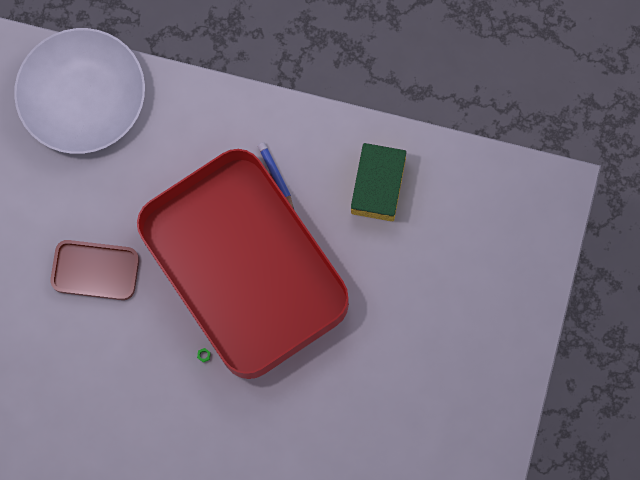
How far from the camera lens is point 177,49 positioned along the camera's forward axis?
327.1 centimetres

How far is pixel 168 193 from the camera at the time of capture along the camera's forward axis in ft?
7.50

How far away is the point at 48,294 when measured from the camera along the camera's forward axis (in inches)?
90.47

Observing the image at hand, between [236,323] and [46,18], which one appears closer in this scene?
[236,323]

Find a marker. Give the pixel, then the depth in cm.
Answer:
(274,171), 231.4 cm

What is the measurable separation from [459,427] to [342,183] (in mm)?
358

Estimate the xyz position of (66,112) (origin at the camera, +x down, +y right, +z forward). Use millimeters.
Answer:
(-172, -341, 2347)

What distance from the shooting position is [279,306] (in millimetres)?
2283

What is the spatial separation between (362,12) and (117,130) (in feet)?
3.46

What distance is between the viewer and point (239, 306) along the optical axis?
2.29 m

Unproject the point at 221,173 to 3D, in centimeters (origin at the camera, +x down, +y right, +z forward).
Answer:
(-8.9, -13.1, 232.4)

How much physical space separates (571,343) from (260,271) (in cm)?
100.2

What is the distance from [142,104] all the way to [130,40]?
3.253ft

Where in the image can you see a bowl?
(79,90)

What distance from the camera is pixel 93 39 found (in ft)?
7.70

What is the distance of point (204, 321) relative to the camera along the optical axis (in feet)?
7.49

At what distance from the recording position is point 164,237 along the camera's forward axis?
230.7 centimetres

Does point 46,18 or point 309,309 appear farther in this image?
point 46,18
